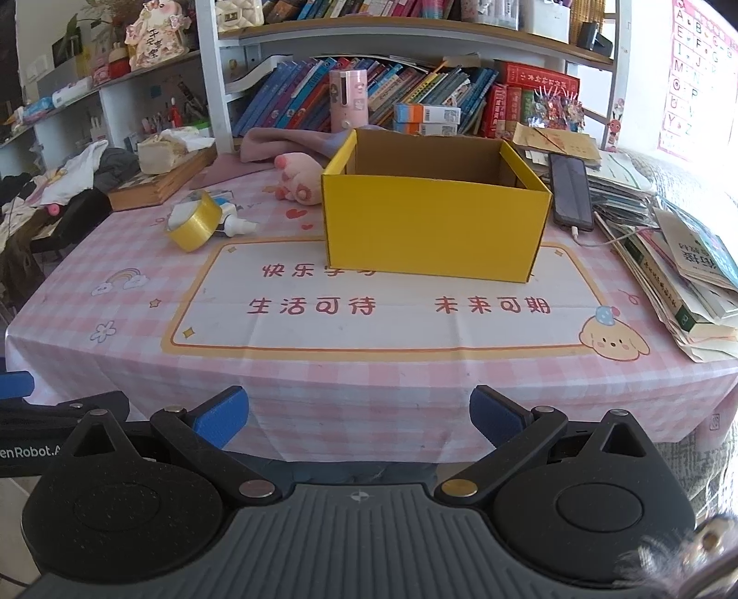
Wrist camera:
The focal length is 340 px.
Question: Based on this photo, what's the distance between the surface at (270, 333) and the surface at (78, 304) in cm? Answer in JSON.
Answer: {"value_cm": 31.9}

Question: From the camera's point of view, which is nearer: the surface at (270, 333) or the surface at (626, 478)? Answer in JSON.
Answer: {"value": "surface at (626, 478)"}

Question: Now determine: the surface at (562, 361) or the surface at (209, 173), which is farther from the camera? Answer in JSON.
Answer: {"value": "surface at (209, 173)"}

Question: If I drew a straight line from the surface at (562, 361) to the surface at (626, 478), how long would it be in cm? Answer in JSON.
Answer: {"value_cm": 28.5}

